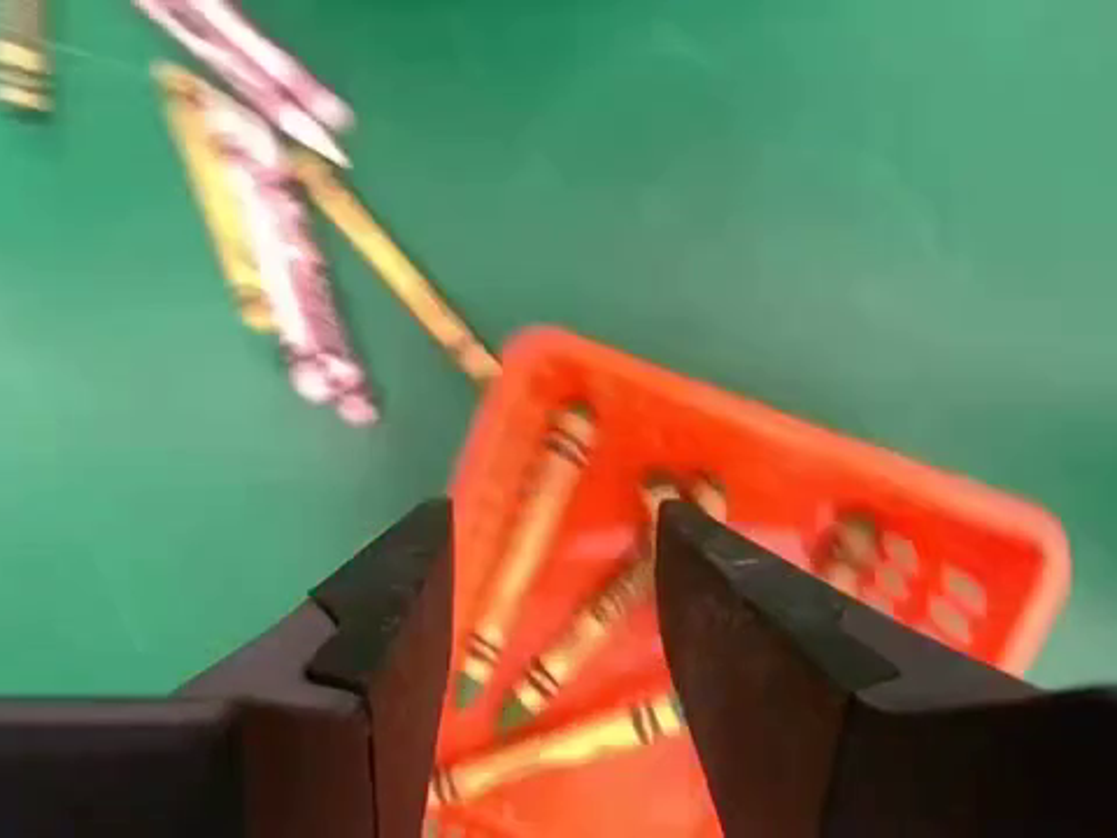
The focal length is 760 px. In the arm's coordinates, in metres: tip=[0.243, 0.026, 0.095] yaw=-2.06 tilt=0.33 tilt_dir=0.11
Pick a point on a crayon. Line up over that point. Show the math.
Crayon: pixel (573, 431)
Where the gripper would land: (605, 452)
Error right in the image ~ -0.009 m
Error up in the image ~ 0.006 m
Image right, in the arm's axes = (cos(yaw), sin(yaw)) = (cos(-2.06), sin(-2.06)) = (-0.470, -0.883)
Image up, in the arm's axes = (-sin(yaw), cos(yaw)) = (0.883, -0.470)
Move = error right * image right + error up * image up = -0.009 * (-0.470, -0.883) + 0.006 * (0.883, -0.470) = (0.010, 0.005) m
Goal = tip + move = (0.243, 0.026) + (0.010, 0.005) = (0.253, 0.031) m
Distance to move = sqrt(0.010**2 + 0.005**2) = 0.011 m
Already lined up (within 0.02 m)? 0.011 < 0.02, so yes
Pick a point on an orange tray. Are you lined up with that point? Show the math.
Orange tray: pixel (976, 548)
Where the gripper would land: (605, 452)
Error right in the image ~ 0.080 m
Error up in the image ~ -0.015 m
Image right, in the arm's axes = (cos(yaw), sin(yaw)) = (cos(-2.06), sin(-2.06)) = (-0.470, -0.883)
Image up, in the arm's axes = (-sin(yaw), cos(yaw)) = (0.883, -0.470)
Move = error right * image right + error up * image up = 0.080 * (-0.470, -0.883) + (-0.015) * (0.883, -0.470) = (-0.051, -0.064) m
Goal = tip + move = (0.243, 0.026) + (-0.051, -0.064) = (0.192, -0.038) m
Distance to move = sqrt((-0.051)**2 + (-0.064)**2) = 0.082 m
Lined up (within 0.02 m)? 0.082 >= 0.02, so no
